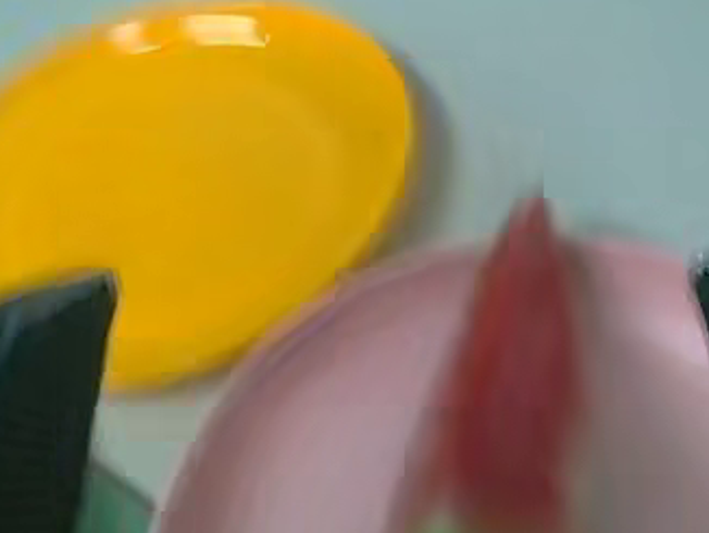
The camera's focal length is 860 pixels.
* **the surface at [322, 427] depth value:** 24.1 cm
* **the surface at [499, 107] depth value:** 31.9 cm
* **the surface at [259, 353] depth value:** 24.3 cm
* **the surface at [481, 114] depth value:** 31.9 cm
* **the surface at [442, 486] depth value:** 19.4 cm
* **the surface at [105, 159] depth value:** 34.5 cm
